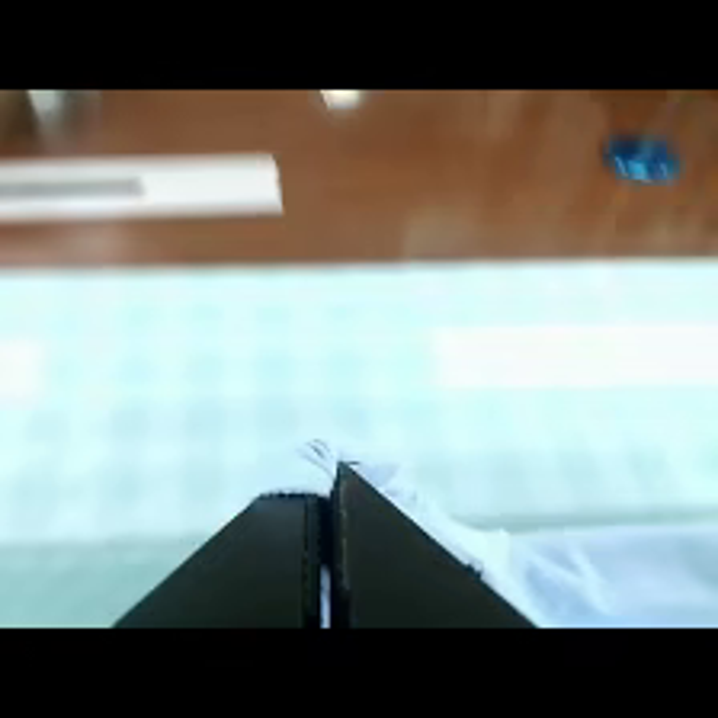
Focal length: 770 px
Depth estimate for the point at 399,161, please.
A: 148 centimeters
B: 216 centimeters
B: 216 centimeters
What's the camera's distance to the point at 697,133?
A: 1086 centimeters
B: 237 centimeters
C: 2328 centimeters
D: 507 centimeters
B: 237 centimeters
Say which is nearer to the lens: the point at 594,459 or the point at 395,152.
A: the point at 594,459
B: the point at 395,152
A: the point at 594,459
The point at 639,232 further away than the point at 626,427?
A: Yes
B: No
A: Yes
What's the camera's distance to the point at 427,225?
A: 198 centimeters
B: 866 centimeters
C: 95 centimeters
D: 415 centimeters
A: 198 centimeters
